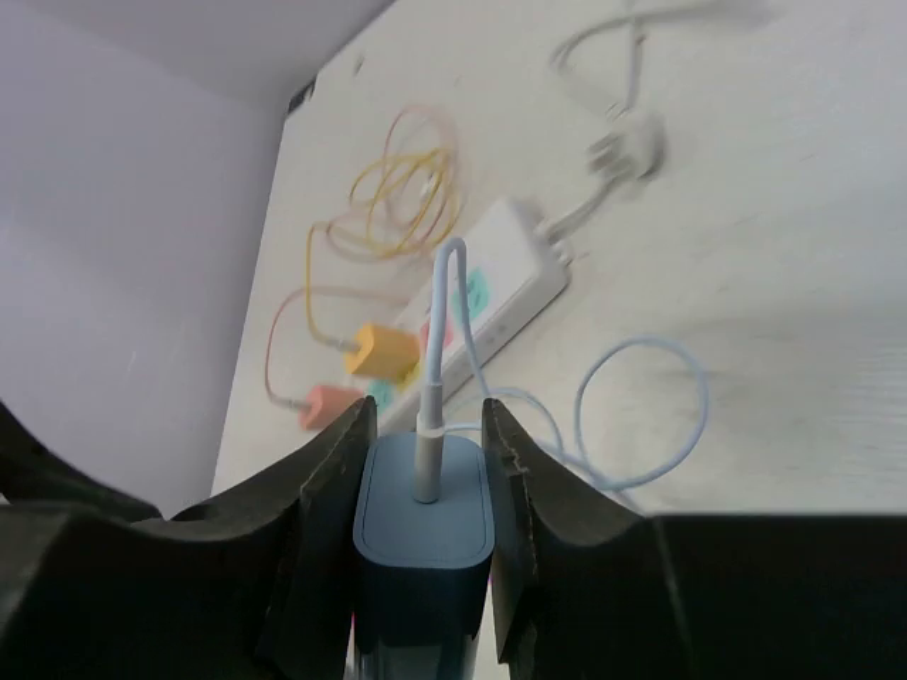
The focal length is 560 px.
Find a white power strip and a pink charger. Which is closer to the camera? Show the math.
White power strip: at (517, 275), depth ≈ 35.1 cm
Pink charger: at (329, 400), depth ≈ 45.1 cm
Compare the depths: 35.1 < 45.1
Closer to the camera: white power strip
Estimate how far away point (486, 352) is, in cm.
39.4
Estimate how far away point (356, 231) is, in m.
0.62
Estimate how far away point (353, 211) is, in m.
0.64
